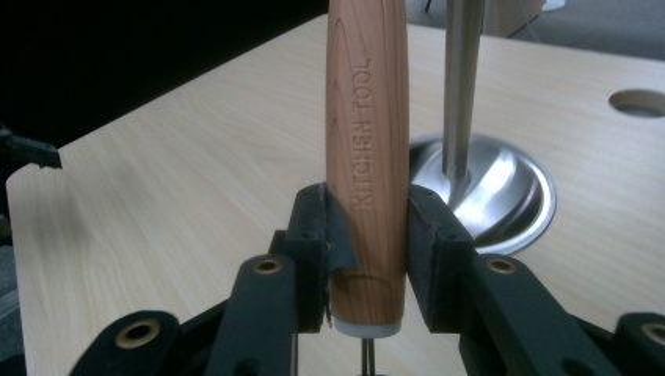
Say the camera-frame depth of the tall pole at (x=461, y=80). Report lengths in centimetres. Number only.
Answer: 20
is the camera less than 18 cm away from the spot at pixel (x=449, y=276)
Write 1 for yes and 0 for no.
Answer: 1
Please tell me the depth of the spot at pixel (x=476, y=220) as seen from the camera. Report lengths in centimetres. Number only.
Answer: 24
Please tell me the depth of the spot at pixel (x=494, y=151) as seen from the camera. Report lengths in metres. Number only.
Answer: 0.28
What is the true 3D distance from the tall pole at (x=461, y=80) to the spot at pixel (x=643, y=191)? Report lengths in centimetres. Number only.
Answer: 16
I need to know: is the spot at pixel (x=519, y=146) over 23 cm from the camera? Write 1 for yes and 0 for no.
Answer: 1
